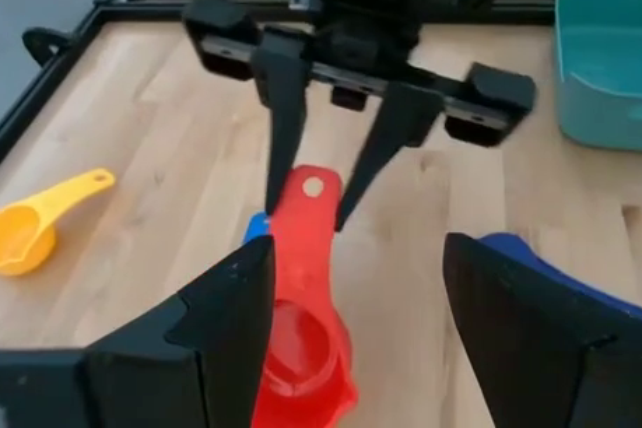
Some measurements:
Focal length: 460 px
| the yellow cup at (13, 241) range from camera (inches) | 16.5 |
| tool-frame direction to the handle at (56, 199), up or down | down |
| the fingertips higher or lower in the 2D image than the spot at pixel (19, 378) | higher |
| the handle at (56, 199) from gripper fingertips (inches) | 15.8 |
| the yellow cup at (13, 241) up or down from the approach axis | down |
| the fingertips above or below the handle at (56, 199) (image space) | below |
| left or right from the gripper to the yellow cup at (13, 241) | left |
